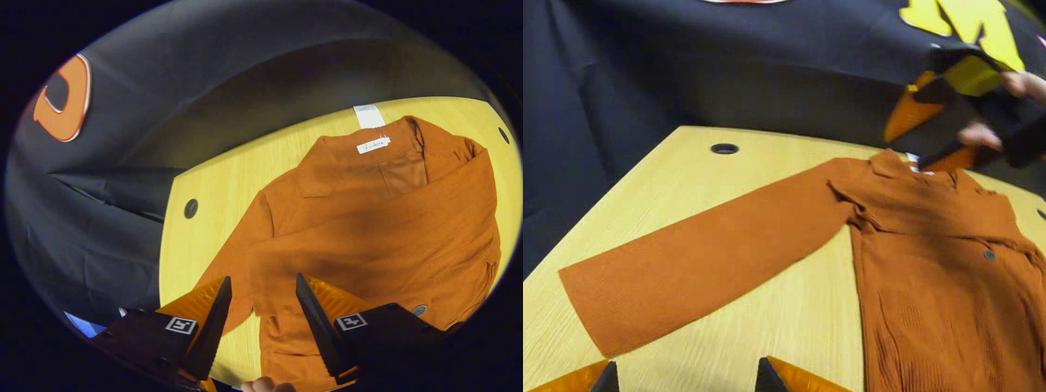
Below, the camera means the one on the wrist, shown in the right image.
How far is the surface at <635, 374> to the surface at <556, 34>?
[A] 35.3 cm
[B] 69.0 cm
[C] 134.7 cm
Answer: B
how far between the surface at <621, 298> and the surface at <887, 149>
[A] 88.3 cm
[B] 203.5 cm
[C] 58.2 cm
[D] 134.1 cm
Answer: C
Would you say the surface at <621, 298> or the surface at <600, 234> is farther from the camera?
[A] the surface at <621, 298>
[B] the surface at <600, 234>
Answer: B
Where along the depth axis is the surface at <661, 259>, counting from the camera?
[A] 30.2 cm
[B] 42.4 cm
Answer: A
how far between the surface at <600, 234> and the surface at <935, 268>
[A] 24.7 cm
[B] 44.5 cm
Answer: B
